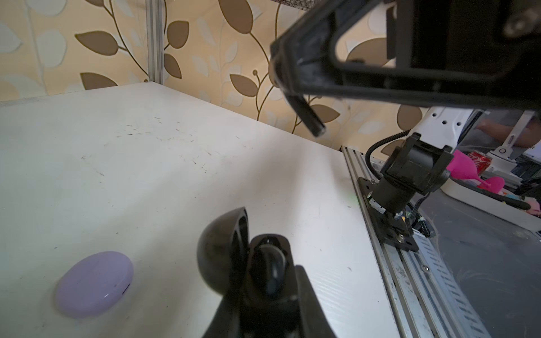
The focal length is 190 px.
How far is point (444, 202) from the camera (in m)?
0.532
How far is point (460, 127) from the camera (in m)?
0.293
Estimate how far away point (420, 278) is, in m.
0.284
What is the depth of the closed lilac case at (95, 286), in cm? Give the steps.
Actual size: about 4.8 cm
Edge pixels: (77, 263), (111, 307)
Size in the image = sqrt((111 - 77)^2 + (307 - 263)^2) = 56 px
Depth = focal length * actual size / size in the image = 190 * 4.8 / 56 = 16.3 cm
